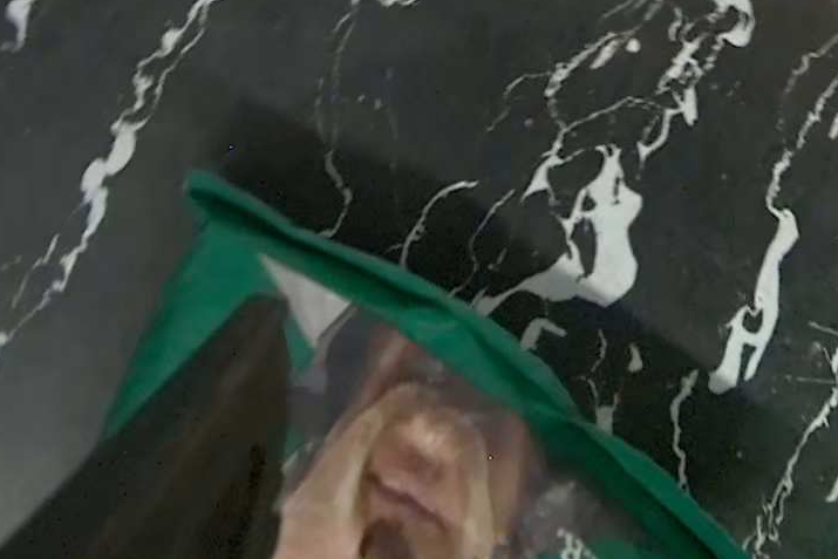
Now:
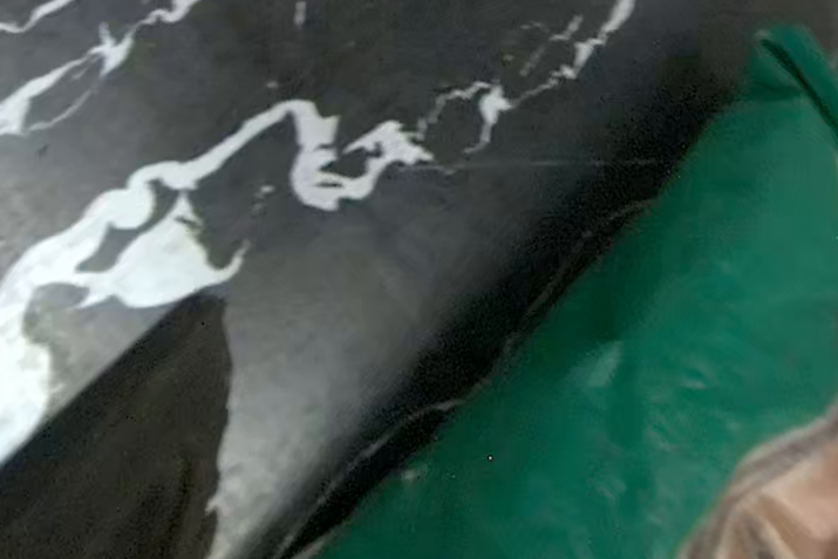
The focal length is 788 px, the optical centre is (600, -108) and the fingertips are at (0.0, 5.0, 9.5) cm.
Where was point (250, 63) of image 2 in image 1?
out of view
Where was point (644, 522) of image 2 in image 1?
out of view
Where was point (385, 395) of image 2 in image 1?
out of view
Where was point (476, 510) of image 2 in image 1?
out of view
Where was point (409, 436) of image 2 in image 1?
out of view
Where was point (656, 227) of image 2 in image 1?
[129, 383]
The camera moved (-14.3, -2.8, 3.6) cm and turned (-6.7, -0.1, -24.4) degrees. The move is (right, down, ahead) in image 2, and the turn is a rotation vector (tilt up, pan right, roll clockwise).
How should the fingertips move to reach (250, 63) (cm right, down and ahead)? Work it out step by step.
Same point in image 1: out of view, so can't triangulate
Depth ≈ 13.6 cm
Right of the camera ≈ -6.0 cm
Down from the camera ≈ 2.8 cm
Offset = (right, down, depth) - fingertips = (-6.0, 2.8, 13.6) - (0.0, 5.0, 9.5) = (-6.0, -2.2, 4.1) cm
If I closed now, would that point be between the fingertips? no
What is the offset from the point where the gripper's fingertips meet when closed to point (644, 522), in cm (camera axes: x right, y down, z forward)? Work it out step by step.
Same point in image 1: out of view, so can't triangulate
Depth ≈ 12.9 cm
Right of the camera ≈ 0.7 cm
Down from the camera ≈ 9.7 cm
Offset = (right, down, depth) - fingertips = (0.7, 9.7, 12.9) - (0.0, 5.0, 9.5) = (0.7, 4.7, 3.4) cm
If I closed now, would that point be between the fingertips? no
